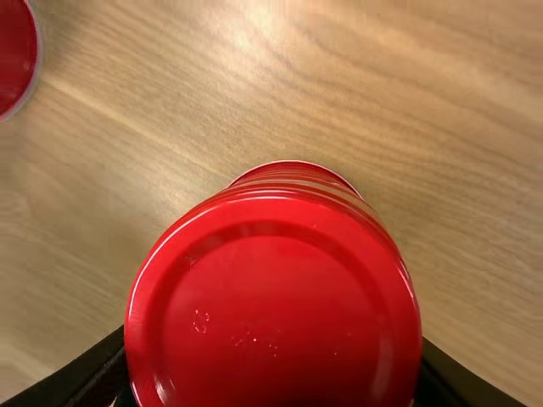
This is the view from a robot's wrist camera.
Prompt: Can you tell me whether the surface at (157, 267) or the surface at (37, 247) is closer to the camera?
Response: The surface at (157, 267).

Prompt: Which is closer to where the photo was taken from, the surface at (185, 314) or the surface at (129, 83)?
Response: The surface at (185, 314).

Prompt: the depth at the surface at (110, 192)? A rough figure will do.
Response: 198 millimeters.

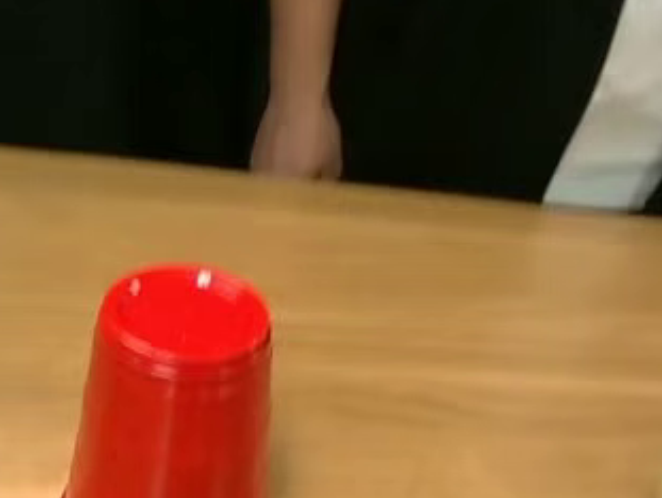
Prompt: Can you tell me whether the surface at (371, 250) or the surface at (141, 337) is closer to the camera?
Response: The surface at (141, 337).

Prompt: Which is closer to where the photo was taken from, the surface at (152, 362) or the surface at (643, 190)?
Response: The surface at (152, 362).

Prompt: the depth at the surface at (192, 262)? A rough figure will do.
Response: 543 millimeters.

